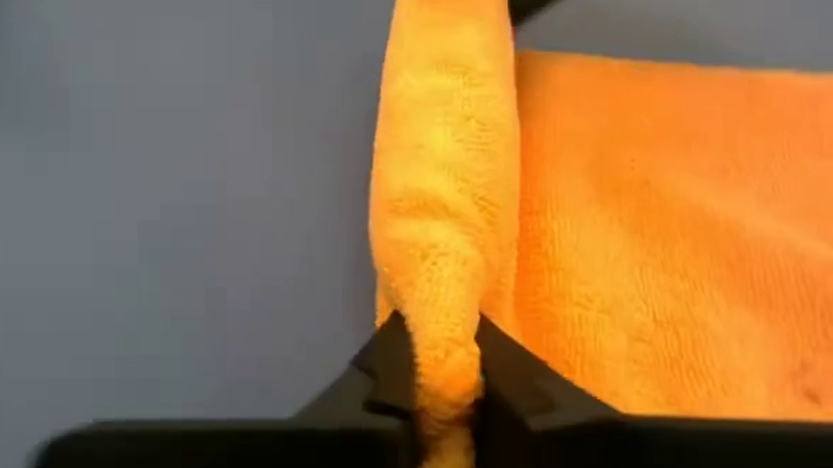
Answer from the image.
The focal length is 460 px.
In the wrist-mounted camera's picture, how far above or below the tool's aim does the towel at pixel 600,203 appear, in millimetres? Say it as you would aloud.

nineteen millimetres up

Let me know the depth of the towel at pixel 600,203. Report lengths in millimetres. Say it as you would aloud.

one hundred forty-four millimetres

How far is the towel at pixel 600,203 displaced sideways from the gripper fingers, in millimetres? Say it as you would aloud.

fifty-seven millimetres right

